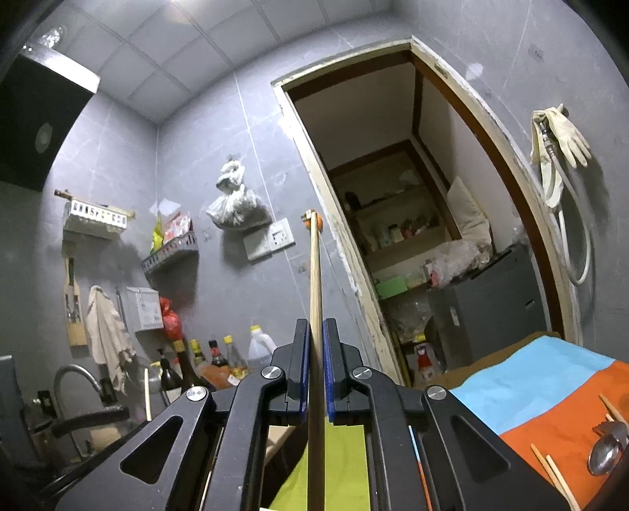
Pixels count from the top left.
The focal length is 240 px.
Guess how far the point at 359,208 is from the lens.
202.7 centimetres

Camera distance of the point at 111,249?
68.9 centimetres

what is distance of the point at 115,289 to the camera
65.7 centimetres

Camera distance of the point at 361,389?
7.6 centimetres

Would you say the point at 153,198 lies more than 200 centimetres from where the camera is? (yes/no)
no

